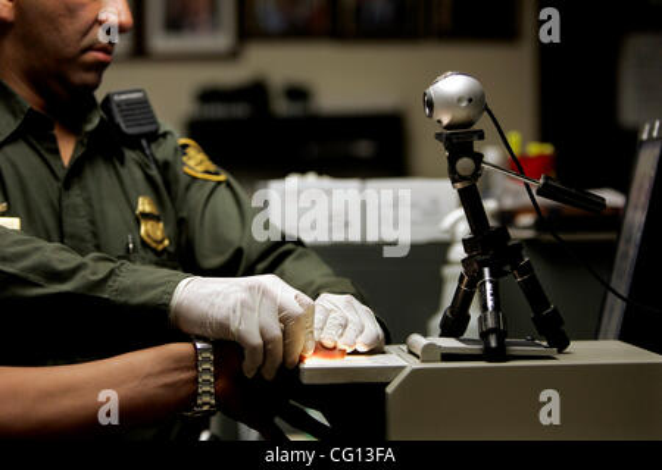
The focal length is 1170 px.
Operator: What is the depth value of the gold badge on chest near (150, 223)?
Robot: 1.44 m
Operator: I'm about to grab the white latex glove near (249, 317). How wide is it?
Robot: 0.10 m
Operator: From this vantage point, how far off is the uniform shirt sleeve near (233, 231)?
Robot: 1.46 m
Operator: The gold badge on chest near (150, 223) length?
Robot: 0.07 m
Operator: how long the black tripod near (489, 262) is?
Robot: 0.22 m
